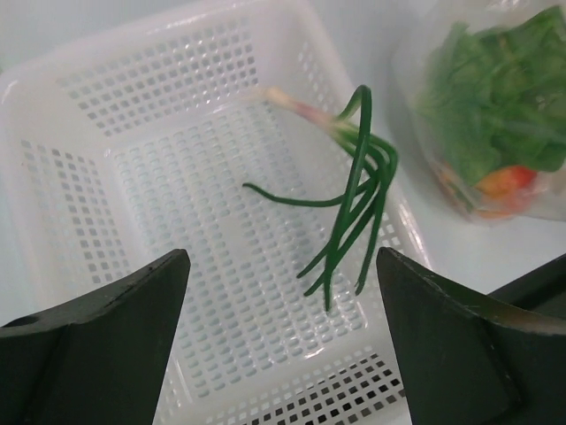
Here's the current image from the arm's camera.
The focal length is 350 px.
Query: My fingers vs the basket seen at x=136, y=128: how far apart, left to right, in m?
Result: 0.142 to the left
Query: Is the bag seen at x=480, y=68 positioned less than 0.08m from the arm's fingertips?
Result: no
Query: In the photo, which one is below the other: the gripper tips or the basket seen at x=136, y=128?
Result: the gripper tips
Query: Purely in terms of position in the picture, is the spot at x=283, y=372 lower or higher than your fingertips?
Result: lower
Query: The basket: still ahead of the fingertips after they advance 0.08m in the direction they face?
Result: yes
